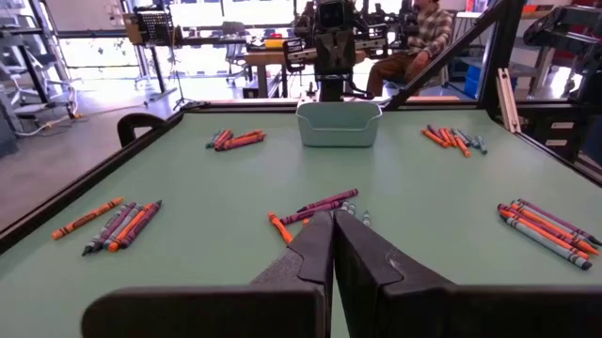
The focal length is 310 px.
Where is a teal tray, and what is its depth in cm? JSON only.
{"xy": [343, 118], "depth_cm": 60.7}
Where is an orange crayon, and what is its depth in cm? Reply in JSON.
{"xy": [59, 234], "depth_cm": 36.7}
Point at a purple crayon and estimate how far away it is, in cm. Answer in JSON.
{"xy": [352, 192], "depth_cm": 41.2}
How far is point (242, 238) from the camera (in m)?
0.352
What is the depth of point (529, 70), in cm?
314.1
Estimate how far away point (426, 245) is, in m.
0.323
